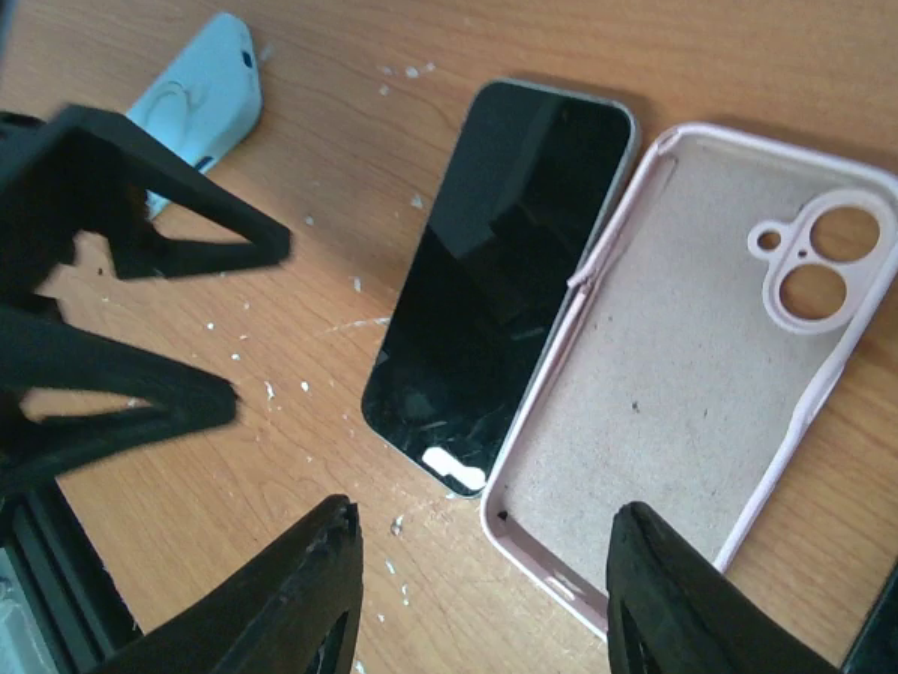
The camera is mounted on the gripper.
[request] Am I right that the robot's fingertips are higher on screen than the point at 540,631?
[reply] yes
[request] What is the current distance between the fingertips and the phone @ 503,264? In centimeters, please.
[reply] around 12.7 centimetres
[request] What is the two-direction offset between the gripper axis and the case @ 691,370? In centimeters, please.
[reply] 6.1 centimetres to the right, 2.1 centimetres down
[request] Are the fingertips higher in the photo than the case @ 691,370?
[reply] no
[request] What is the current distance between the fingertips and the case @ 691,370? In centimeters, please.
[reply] around 10.3 centimetres
